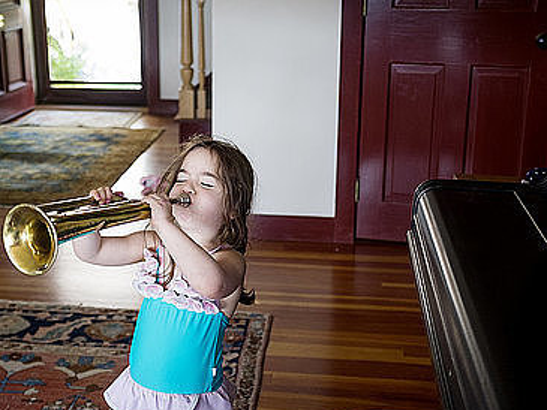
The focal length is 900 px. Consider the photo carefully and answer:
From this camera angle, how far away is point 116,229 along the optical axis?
4.12 m

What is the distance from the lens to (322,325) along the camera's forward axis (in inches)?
123

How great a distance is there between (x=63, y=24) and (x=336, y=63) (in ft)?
12.7

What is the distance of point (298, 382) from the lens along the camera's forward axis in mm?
2696

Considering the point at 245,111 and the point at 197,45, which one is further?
the point at 197,45

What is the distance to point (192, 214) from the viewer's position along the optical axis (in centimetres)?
161

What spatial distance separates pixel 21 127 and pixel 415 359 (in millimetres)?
4065

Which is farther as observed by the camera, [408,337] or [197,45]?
[197,45]

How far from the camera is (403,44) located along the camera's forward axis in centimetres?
369

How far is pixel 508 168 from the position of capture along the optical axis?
3.75 meters

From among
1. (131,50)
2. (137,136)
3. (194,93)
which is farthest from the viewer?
(131,50)

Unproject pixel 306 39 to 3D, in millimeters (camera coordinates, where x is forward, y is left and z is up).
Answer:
(3749, -135, 685)

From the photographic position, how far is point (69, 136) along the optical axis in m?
5.90

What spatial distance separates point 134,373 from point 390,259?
2.22 metres

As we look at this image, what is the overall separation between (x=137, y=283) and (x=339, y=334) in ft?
4.88

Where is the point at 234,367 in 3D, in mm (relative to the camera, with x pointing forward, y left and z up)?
(2751, 120, -499)

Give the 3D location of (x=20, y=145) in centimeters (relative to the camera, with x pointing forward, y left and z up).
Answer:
(561, 161, 38)

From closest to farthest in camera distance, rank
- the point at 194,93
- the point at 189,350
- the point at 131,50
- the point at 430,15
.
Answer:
the point at 189,350, the point at 430,15, the point at 194,93, the point at 131,50

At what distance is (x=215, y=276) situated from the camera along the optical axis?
5.09ft

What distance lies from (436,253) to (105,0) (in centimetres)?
576

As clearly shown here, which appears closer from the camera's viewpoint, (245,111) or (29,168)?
(245,111)

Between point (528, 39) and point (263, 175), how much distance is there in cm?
121

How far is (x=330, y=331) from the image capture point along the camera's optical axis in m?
3.07
